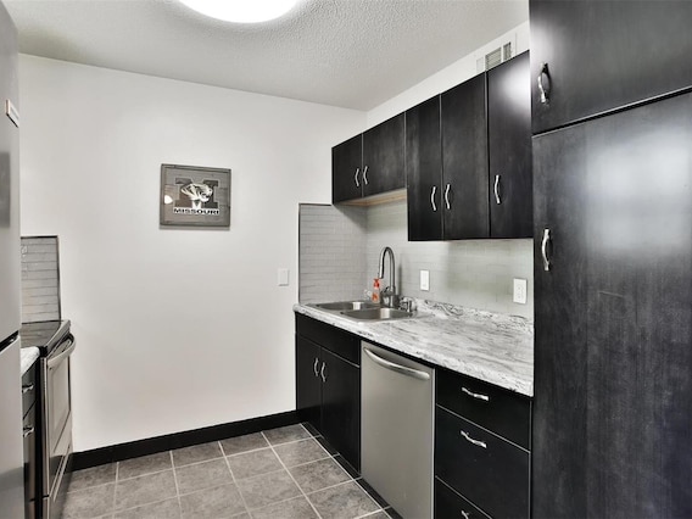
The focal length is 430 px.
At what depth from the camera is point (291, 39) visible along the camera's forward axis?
2.39m

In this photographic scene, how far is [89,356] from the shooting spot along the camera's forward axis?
2.80 metres

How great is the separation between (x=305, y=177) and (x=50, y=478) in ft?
7.83

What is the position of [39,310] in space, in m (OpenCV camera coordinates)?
(-1.85, 0.31, 2.68)

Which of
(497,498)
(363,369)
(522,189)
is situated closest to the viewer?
(497,498)

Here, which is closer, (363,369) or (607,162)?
(607,162)

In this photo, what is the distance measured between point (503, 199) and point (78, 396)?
9.11ft

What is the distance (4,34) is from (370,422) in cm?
213

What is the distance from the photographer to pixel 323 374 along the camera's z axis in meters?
2.90

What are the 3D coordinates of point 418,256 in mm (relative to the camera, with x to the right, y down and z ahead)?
(515, -22, 3048)

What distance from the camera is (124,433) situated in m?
2.88

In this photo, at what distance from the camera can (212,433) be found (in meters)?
3.10

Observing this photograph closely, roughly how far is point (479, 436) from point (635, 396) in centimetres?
66

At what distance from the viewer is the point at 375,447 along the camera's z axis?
89.9 inches

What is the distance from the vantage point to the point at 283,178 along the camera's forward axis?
3333 millimetres

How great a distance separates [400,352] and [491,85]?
1.30 metres

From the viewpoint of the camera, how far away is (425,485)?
1.89m

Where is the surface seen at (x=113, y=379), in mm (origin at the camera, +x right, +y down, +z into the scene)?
(-1502, 778, 2860)

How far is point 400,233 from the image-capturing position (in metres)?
3.21

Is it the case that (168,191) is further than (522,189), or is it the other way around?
(168,191)

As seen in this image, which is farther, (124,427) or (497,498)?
(124,427)

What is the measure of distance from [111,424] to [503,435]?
8.27ft

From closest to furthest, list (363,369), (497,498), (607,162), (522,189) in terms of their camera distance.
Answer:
(607,162) < (497,498) < (522,189) < (363,369)
